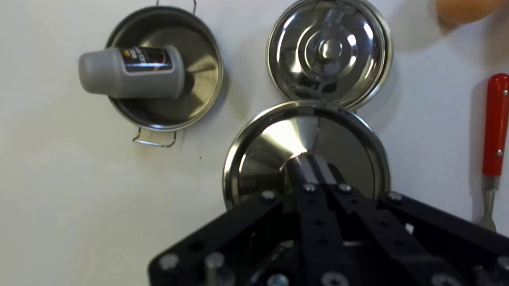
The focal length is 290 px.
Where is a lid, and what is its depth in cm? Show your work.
Position in the image: (329, 47)
Edges: (267, 54), (392, 54)
Apparent size = 392 − 267 = 125 px
Physical size ≈ 9.6 cm
Distance from the camera = focal length × physical size / apparent size = 290 × 9.6 / 125 = 22.3 cm
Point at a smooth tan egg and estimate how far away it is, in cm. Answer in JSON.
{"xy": [462, 13], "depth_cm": 22.0}
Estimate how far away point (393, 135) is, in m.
0.256
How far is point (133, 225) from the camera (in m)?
0.278
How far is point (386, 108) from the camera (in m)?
0.254
